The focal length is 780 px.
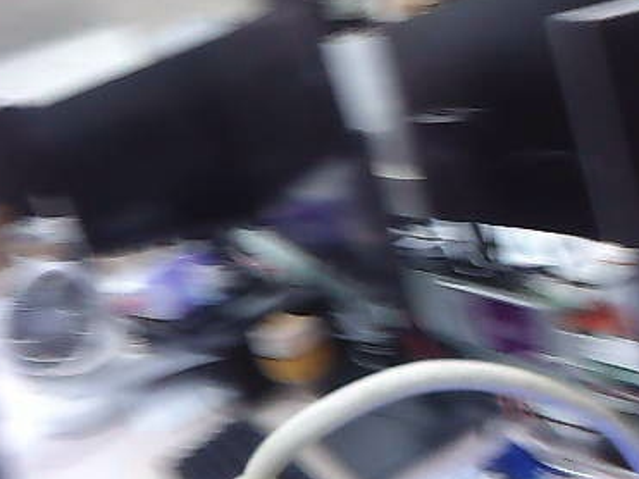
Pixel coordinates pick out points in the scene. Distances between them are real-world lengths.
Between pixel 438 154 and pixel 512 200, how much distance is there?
13.3 centimetres

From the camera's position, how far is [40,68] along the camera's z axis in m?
4.52

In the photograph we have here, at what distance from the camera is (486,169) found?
3.333 feet

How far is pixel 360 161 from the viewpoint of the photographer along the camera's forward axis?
0.82 meters

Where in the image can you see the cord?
(434, 379)

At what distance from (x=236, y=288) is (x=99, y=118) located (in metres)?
0.38

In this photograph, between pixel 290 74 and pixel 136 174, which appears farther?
pixel 136 174

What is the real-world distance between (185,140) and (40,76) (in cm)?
362.1

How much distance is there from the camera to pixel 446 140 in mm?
1056

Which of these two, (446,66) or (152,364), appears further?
(152,364)

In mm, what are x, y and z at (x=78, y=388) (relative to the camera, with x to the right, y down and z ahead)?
(-437, 270, 1451)

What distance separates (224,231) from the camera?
1442 millimetres

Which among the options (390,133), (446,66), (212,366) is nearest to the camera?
(446,66)

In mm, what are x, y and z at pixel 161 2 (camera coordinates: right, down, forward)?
(-980, -1467, 4829)

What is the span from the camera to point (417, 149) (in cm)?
113.0

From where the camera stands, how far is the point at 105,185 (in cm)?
139.5

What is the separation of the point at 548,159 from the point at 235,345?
605 millimetres

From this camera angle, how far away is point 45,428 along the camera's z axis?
1443 mm
